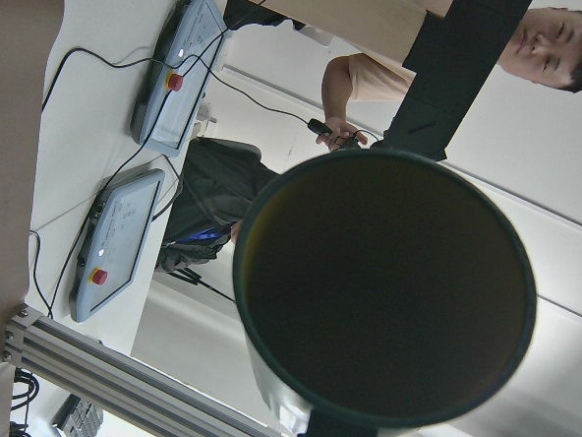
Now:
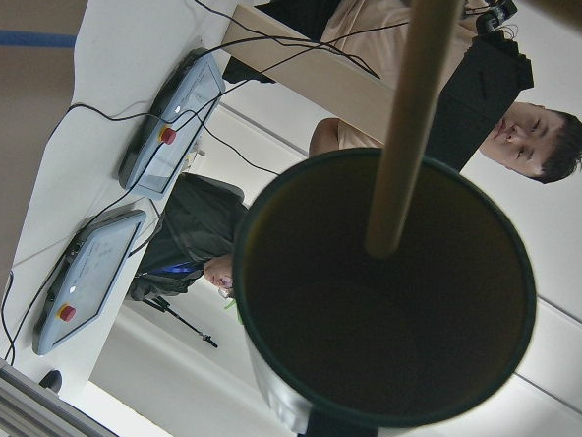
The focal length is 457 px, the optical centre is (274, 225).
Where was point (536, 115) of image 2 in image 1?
[559, 19]
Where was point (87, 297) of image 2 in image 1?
[117, 261]
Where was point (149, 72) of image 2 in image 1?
[146, 13]
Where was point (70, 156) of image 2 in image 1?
[77, 107]
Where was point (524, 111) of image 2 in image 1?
[546, 17]
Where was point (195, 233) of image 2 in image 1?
[216, 196]
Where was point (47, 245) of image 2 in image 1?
[69, 206]
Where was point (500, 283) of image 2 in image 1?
on the gripper
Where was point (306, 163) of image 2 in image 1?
moved
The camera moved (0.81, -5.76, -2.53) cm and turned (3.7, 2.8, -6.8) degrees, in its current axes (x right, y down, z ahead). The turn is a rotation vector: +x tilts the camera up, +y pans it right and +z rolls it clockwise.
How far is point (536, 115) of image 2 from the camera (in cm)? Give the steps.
Same point in image 1: (559, 19)
Lens distortion: small
Corrected for the turn = (559, 19) rotated by (-3.7, -2.8, 6.8) degrees = (542, 91)
Disparity in y = 91 - 115 = -24 px
Pixels from centre = 91 - 225 = -134 px
Depth = (focal length * move down - pixels from centre * move ahead) / disparity = (457 * (-5.76) - (-134) * (-2.53)) / (-24) = (-2632.32 - 339.02) / (-24) = -2971.34 / (-24) = 123.8 cm
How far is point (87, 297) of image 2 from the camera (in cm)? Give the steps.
Same point in image 1: (117, 261)
Lens distortion: small
Corrected for the turn = (117, 261) rotated by (-3.7, -2.8, 6.8) degrees = (86, 271)
Disparity in y = 271 - 297 = -26 px
Pixels from centre = 271 - 225 = 46 px
Depth = (focal length * move down - pixels from centre * move ahead) / disparity = (457 * (-5.76) - 46 * (-2.53)) / (-26) = (-2632.32 - (-116.38)) / (-26) = -2515.94 / (-26) = 96.8 cm
